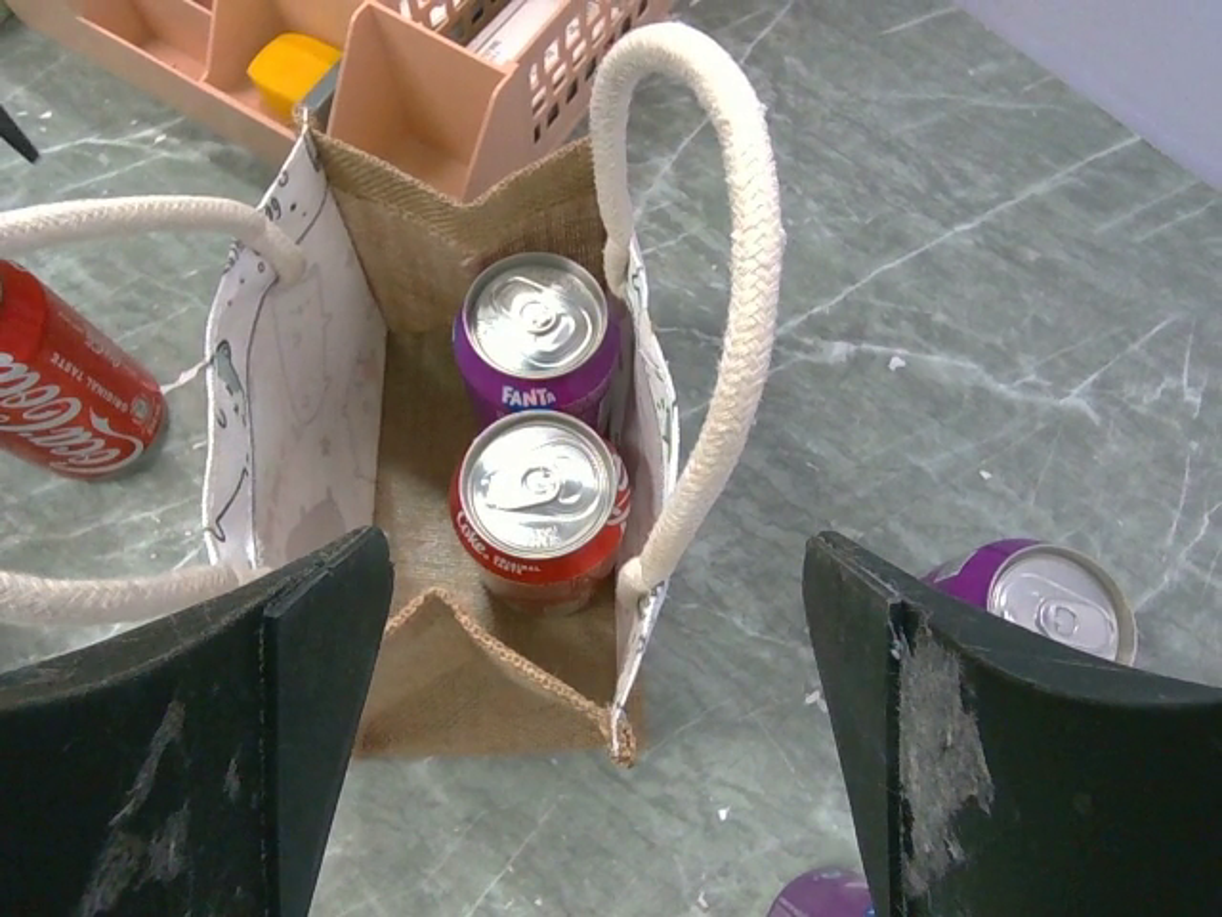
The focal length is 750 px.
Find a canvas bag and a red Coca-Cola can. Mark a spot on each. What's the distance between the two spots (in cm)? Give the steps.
Canvas bag: at (340, 425), depth ≈ 33.8 cm
Red Coca-Cola can: at (541, 495), depth ≈ 25.8 cm
Difference in the image plane ≈ 10.3 cm
Depth difference = 33.8 - 25.8 = 8.0 cm
Total distance = √(difference in the image plane² + depth difference²) = √(10.3² + 8.0²) = 13.0 cm
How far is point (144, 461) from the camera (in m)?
0.368
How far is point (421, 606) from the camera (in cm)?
20.9
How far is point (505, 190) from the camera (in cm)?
25.9
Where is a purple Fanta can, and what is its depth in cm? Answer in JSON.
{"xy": [829, 887], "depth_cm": 29.9}
